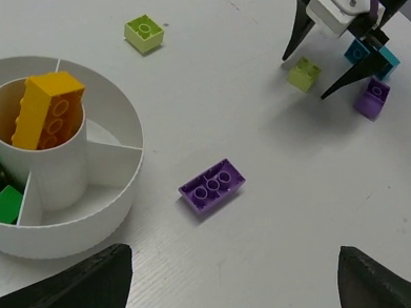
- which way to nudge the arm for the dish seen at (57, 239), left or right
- left
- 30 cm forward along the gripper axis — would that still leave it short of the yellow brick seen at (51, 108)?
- no
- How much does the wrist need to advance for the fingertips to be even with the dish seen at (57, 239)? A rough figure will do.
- about 9 cm
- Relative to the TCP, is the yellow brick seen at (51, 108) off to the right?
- no
